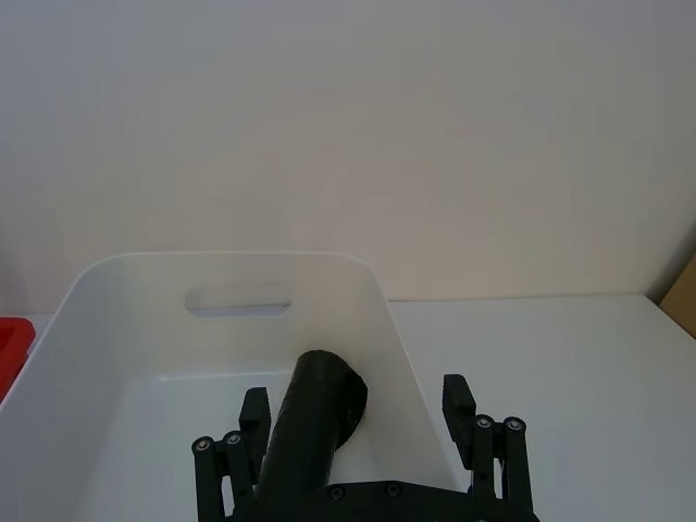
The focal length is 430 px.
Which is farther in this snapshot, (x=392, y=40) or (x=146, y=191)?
(x=146, y=191)

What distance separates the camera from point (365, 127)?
34.9 cm

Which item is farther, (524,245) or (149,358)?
(524,245)

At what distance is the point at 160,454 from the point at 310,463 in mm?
110

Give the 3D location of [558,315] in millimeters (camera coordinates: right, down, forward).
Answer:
(238, 61, 476)

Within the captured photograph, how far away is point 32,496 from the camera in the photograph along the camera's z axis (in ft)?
0.690

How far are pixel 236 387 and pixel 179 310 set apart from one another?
0.080 m

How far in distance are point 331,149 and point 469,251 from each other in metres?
0.187

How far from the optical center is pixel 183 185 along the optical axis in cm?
35.2

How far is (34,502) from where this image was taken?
0.696 ft

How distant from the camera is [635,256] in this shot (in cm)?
49.0

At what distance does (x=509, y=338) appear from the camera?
43.8 cm

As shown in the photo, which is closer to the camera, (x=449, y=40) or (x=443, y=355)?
(x=449, y=40)

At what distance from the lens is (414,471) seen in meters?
0.235

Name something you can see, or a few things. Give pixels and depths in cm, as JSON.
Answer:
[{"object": "white box", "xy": [132, 315], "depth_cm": 31.2}, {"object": "black block", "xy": [321, 418], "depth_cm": 29.7}]

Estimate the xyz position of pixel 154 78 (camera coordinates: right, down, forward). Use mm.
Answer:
(-135, -129, 301)

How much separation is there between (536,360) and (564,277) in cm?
12.8

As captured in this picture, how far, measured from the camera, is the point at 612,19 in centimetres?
32.6
